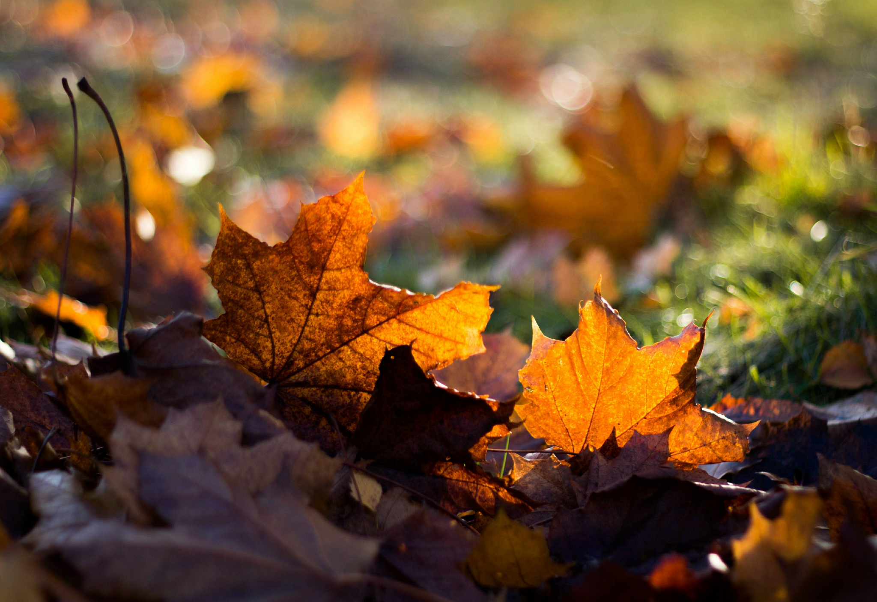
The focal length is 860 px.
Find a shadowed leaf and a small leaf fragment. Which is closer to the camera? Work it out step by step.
Shadowed leaf: pixel (425, 419), depth ~ 31.8 cm
Small leaf fragment: pixel (512, 555), depth ~ 27.8 cm
Compare the depths: 27.8 < 31.8
Answer: small leaf fragment
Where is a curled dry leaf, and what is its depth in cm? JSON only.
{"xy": [328, 314], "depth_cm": 32.9}
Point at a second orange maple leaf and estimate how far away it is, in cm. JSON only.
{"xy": [623, 390], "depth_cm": 33.0}
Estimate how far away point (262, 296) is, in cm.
32.8
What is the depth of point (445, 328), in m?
0.324
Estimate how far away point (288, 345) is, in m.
0.333
